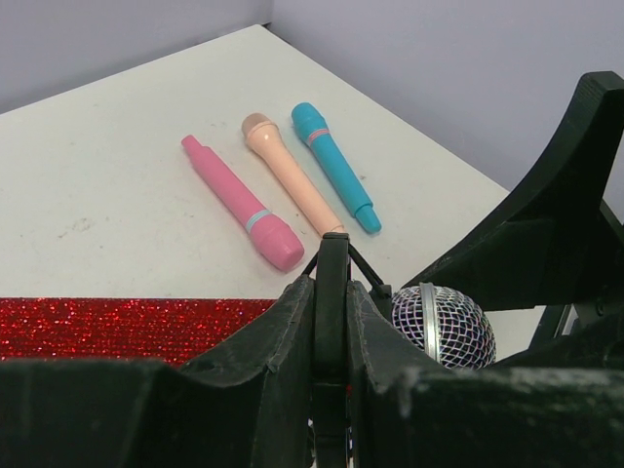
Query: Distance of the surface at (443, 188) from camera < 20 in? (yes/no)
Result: No.
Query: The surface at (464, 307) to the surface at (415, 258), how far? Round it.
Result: 16 in.
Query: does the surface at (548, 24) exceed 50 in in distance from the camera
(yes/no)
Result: No.
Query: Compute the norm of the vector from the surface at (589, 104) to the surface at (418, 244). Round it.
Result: 18 in.
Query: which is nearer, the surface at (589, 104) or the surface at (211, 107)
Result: The surface at (589, 104).
